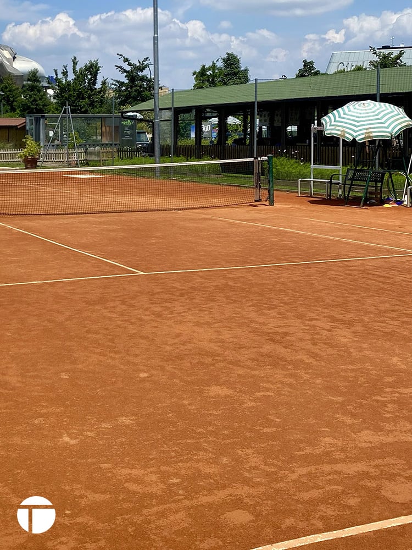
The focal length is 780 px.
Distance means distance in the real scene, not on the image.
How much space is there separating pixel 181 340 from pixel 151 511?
300 centimetres

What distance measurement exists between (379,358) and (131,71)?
61840 millimetres

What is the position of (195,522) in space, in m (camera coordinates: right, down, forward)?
(-0.05, 1.09, 3.45)

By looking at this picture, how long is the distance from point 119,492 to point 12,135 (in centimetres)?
5551

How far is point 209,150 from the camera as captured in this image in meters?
34.5

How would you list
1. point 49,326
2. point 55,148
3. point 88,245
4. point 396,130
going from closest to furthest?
point 49,326 < point 88,245 < point 396,130 < point 55,148

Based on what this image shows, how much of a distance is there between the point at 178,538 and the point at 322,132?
2698cm

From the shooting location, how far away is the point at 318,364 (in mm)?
5820

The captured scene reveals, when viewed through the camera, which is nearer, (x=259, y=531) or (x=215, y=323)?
(x=259, y=531)

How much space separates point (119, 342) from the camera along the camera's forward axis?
6410mm

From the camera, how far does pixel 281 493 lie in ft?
12.3

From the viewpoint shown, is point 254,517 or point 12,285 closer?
point 254,517

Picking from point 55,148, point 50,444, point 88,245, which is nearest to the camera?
point 50,444

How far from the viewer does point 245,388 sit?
5.27m

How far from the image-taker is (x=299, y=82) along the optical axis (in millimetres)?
33281

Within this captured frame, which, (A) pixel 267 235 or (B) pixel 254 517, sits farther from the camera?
(A) pixel 267 235

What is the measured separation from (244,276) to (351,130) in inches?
400

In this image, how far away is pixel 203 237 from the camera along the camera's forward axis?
42.8 feet

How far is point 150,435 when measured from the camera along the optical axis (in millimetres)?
4445

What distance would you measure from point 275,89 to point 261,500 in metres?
31.1

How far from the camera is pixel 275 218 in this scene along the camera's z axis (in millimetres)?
16219

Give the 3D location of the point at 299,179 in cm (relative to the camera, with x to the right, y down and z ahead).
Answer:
(281, -290, 2364)

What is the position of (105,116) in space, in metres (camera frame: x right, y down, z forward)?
(-5.43, -8.50, 42.12)
